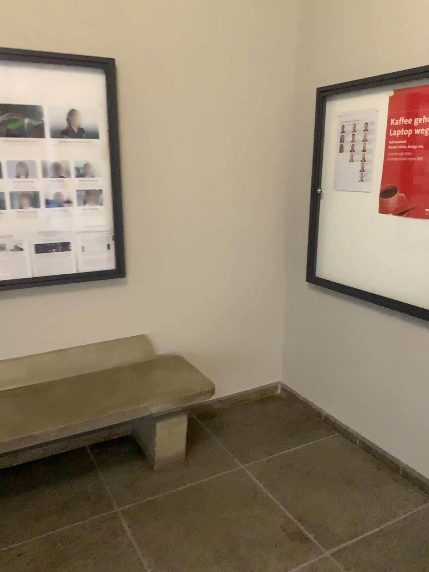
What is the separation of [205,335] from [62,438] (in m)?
1.12

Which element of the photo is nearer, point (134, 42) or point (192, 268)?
point (134, 42)

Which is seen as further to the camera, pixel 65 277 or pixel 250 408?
pixel 250 408

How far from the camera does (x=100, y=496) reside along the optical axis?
233 centimetres

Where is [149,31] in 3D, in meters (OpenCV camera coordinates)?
(-0.33, -1.30, 2.49)

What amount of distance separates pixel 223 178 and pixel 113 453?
1715 mm

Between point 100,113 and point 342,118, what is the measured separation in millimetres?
1307

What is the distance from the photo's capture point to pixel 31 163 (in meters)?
2.36

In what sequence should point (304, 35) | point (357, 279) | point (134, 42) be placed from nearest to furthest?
point (134, 42) → point (357, 279) → point (304, 35)

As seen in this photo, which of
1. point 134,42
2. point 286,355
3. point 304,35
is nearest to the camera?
point 134,42

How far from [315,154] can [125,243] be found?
4.04 ft

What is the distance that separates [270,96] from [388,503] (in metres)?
2.33

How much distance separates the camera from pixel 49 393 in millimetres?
2414

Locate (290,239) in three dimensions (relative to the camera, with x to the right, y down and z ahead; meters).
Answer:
(0.51, -0.27, 3.17)

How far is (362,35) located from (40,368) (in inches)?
95.1

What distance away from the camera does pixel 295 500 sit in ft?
7.50

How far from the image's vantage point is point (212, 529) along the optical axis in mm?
2117

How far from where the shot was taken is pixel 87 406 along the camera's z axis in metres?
2.28

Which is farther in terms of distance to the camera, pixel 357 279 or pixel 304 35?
pixel 304 35

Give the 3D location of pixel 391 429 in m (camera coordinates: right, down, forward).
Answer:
(0.94, 0.79, 2.53)

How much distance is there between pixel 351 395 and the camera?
280cm

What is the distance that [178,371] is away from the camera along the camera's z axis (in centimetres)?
268

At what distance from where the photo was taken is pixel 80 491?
2.36 m
